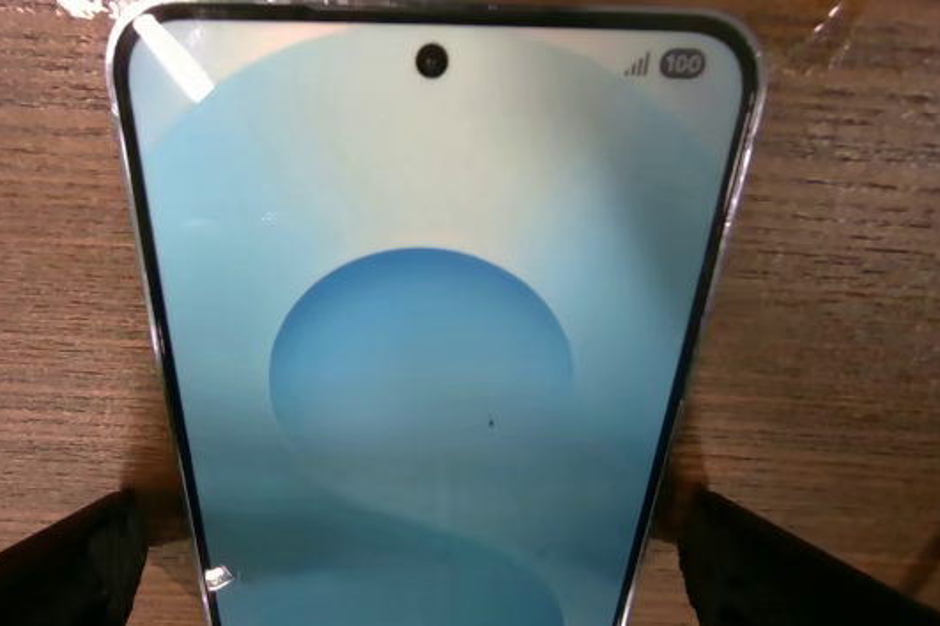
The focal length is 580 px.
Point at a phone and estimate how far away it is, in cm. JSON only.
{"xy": [436, 179], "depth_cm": 7.0}
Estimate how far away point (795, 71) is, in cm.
7.1
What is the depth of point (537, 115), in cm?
6.7
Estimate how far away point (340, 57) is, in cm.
6.5
